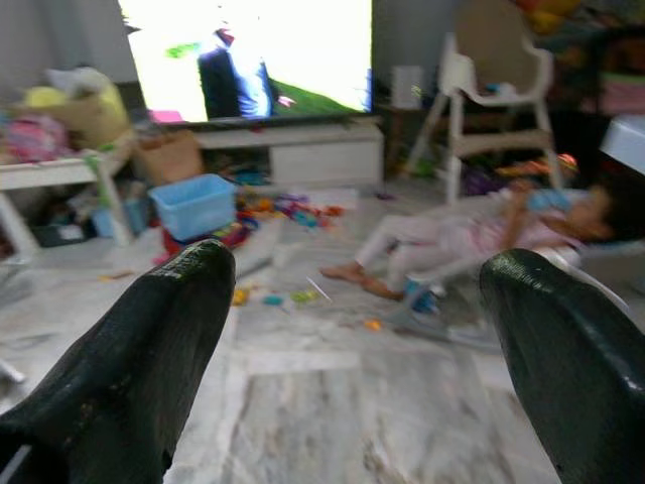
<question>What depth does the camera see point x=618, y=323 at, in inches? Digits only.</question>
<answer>2.6</answer>
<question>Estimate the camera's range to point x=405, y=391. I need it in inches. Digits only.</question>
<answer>41.2</answer>
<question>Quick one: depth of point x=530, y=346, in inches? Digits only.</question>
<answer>3.2</answer>
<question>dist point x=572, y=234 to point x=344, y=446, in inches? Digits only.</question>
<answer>31.8</answer>
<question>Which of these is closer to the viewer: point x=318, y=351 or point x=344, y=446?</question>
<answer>point x=344, y=446</answer>
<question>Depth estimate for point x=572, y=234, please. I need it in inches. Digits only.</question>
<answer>43.0</answer>
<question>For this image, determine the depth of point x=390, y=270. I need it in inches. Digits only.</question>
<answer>48.7</answer>
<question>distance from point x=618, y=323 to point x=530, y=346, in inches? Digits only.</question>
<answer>0.7</answer>
